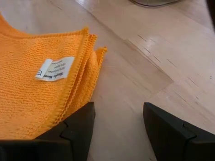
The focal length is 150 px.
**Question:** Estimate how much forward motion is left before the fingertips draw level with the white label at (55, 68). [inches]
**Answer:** 1.0in

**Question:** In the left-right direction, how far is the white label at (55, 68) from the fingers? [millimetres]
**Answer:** Left by 55mm

